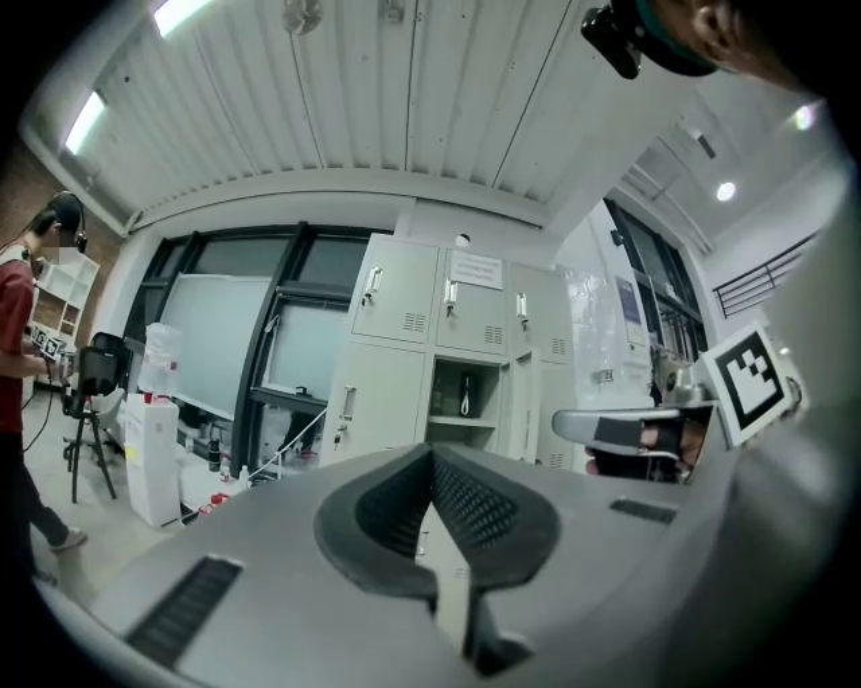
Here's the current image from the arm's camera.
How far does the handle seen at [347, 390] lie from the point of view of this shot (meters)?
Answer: approximately 0.622 m
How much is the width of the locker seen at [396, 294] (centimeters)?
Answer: approximately 25.9 cm
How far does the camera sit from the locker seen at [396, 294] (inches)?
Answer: approximately 28.4 in
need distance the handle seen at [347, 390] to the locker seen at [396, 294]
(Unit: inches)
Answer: approximately 14.6 in
